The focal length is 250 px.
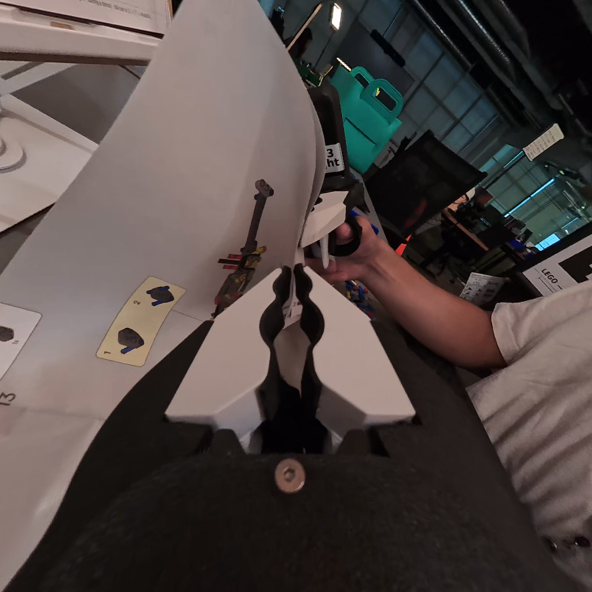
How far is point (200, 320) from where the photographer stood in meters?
0.23

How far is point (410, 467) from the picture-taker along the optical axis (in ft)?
0.17

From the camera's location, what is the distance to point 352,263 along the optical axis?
335 millimetres

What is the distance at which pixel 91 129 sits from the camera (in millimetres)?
326

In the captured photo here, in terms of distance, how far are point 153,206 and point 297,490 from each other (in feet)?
0.46

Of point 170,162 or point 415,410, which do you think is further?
point 170,162

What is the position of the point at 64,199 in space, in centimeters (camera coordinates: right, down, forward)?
(-11.4, -4.7, 12.4)

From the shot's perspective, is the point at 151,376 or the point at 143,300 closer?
the point at 151,376

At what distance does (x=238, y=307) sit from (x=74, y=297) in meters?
0.14

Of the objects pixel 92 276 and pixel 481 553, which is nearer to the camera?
pixel 481 553

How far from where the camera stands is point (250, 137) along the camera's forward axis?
0.403 feet

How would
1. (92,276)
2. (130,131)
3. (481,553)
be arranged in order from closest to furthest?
(481,553) → (130,131) → (92,276)

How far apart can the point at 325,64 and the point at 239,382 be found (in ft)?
21.96

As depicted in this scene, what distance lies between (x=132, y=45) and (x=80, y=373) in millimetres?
243

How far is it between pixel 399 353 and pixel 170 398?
0.229 ft

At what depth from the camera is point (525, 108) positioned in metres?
5.08

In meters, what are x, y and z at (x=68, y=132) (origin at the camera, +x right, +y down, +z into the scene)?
(-0.262, -0.188, 0.292)

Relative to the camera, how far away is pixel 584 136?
4509 mm

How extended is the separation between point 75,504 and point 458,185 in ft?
4.57

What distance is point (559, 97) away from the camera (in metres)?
4.19

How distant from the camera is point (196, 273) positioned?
0.18m

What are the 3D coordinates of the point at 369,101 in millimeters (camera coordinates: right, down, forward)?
(305, -804, 1066)

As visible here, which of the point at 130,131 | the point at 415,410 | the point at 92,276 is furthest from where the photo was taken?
the point at 92,276
